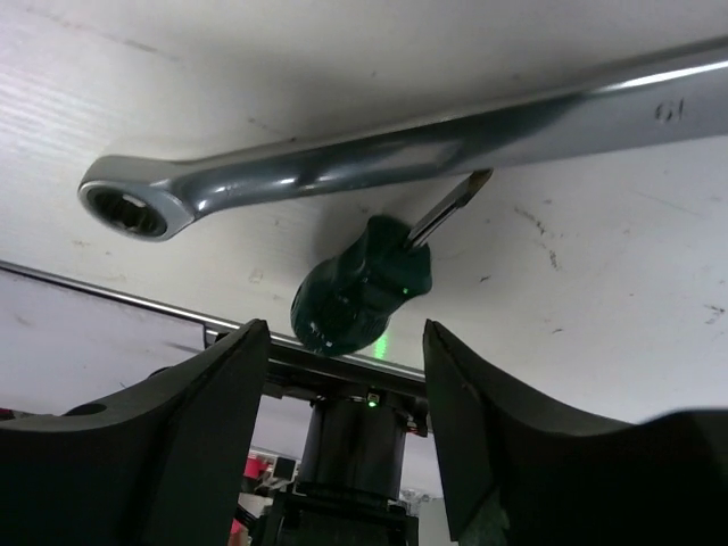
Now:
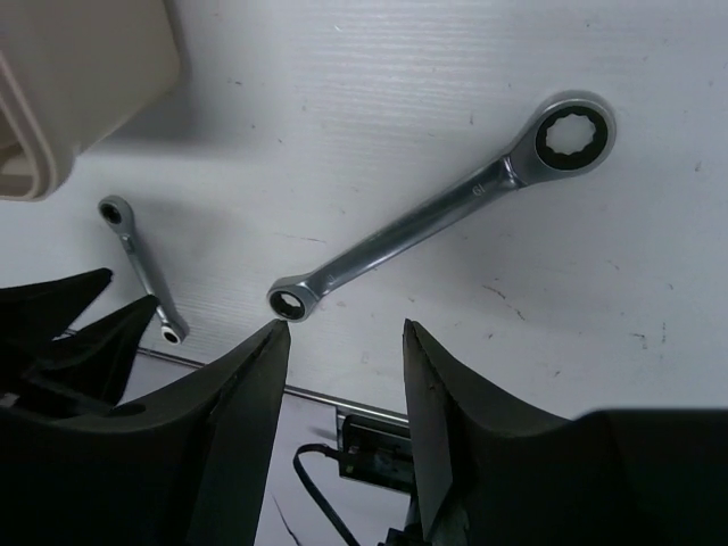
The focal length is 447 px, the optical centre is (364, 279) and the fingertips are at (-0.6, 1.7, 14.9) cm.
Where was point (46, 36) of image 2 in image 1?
out of view
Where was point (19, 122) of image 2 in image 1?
out of view
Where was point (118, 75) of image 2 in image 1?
out of view
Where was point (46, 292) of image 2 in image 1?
out of view
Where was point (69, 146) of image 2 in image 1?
out of view
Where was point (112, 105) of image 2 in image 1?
out of view
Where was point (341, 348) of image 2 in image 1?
[214, 259]
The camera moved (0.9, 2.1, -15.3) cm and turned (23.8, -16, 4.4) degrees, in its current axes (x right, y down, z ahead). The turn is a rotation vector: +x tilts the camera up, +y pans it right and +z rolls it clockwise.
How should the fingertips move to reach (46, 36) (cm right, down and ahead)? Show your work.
Match in image 1: out of view, so can't triangulate
Estimated depth ≈ 14.7 cm
Right of the camera ≈ -10.6 cm
Down from the camera ≈ -8.1 cm
From the fingertips = (right, down, depth) - fingertips = (-10.6, -8.1, 14.7) - (-0.6, 1.7, 14.9) = (-10.0, -9.8, -0.2) cm
Is that point where the fingertips would close? no
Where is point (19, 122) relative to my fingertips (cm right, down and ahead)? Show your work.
Match in image 1: out of view, so can't triangulate
Estimated depth ≈ 14.3 cm
Right of the camera ≈ -11.2 cm
Down from the camera ≈ -5.1 cm
From the fingertips = (right, down, depth) - fingertips = (-11.2, -5.1, 14.3) - (-0.6, 1.7, 14.9) = (-10.6, -6.8, -0.6) cm
Is that point where the fingertips would close? no
